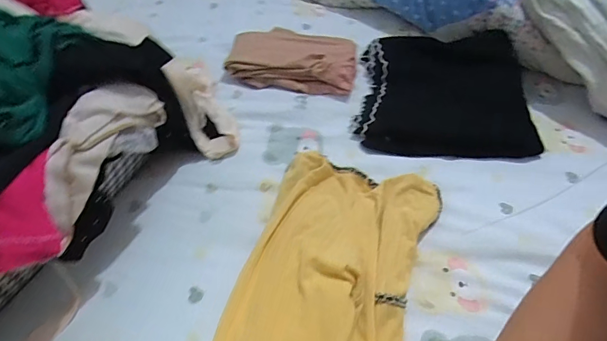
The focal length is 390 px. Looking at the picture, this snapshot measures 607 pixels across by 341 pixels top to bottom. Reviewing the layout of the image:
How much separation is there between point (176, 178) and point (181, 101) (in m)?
0.119

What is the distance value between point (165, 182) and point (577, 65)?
0.678m

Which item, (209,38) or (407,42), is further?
(209,38)

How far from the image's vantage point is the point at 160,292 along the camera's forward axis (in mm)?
479

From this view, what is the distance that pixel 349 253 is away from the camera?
1.608ft

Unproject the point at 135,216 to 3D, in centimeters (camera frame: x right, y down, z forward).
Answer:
(-24.1, 6.6, 55.4)

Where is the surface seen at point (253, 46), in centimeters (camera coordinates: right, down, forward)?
(-10.0, -25.0, 78.0)

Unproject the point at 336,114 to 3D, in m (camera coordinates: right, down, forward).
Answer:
(0.059, -0.101, 0.690)

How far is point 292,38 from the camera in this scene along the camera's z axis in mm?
798

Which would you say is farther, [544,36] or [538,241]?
[544,36]

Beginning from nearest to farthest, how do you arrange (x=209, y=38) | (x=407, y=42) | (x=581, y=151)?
(x=581, y=151), (x=407, y=42), (x=209, y=38)

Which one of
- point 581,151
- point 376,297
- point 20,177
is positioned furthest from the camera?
point 581,151

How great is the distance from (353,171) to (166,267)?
0.953 ft

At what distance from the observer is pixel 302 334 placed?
0.424 m

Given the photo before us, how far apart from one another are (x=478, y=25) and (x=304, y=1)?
1.393 ft

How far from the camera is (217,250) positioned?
0.517 metres

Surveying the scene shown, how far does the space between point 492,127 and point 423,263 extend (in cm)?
29.8

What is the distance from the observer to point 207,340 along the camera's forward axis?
44.1cm

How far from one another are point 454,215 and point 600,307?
0.249 m

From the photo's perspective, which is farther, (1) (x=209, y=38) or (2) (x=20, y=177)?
(1) (x=209, y=38)

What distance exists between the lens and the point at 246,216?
1.821ft

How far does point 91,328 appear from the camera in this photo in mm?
447

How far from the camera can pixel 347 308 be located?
436 millimetres
